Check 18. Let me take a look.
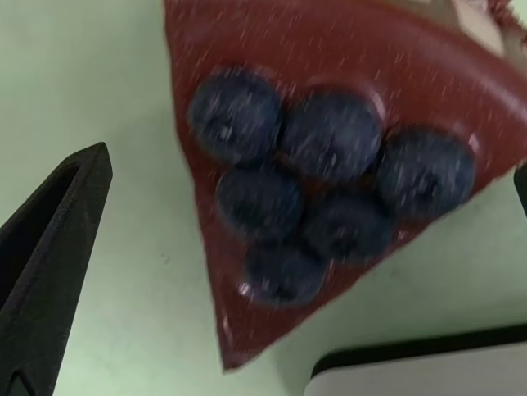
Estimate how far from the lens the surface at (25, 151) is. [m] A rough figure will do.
0.16 meters or so.
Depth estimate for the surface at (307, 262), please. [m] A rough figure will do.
I'd estimate 0.10 meters.
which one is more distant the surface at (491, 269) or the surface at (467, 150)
Probably the surface at (491, 269).
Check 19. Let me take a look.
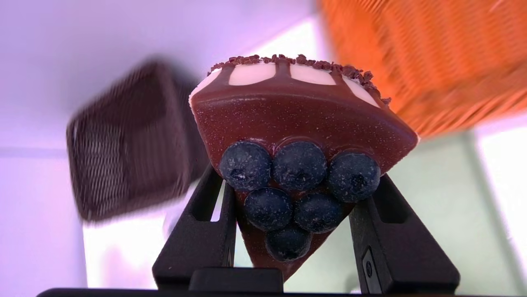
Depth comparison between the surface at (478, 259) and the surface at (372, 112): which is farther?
The surface at (478, 259), I'd say.
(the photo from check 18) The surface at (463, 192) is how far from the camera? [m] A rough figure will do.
It's about 0.09 meters away.
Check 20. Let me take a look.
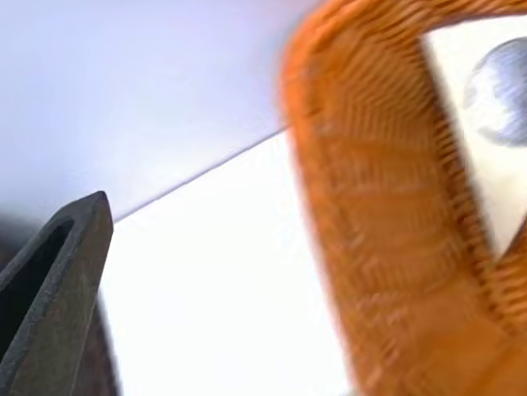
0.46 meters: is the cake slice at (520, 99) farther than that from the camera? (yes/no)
No
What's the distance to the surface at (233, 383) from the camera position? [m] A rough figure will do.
It's roughly 0.38 meters from the lens.
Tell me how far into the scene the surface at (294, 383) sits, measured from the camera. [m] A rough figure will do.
Approximately 0.36 meters.
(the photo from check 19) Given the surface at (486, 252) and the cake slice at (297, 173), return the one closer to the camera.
The nearer one is the cake slice at (297, 173).
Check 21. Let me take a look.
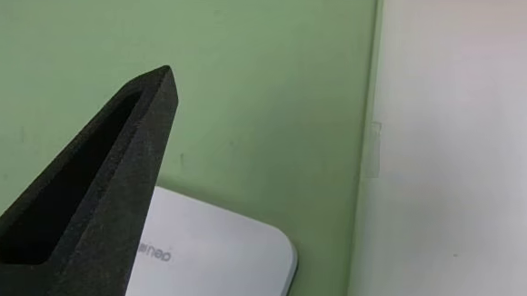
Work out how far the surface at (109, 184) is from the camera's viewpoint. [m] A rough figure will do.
Its depth is about 0.09 meters.
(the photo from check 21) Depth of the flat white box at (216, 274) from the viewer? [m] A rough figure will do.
Maybe 0.29 meters.
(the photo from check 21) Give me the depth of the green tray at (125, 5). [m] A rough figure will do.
Somewhere near 0.40 meters.
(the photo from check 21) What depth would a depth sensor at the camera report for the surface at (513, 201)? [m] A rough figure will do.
It's 0.28 meters away.
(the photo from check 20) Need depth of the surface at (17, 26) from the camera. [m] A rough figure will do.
It's about 0.25 meters away.
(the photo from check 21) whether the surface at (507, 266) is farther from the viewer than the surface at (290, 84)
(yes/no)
No
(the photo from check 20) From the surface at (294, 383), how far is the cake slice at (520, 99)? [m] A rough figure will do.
Roughly 0.20 meters in a straight line.
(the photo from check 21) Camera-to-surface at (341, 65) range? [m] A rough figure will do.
I'd estimate 0.33 meters.
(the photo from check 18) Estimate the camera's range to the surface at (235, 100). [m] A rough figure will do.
Depth: 0.09 meters.
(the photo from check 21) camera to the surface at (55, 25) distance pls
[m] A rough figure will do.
Close to 0.41 meters.
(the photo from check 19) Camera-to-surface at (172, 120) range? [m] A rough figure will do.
It's 0.34 meters away.
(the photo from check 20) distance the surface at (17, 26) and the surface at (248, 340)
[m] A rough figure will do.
~0.22 meters
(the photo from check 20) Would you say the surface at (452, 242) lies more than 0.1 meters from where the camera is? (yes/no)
Yes
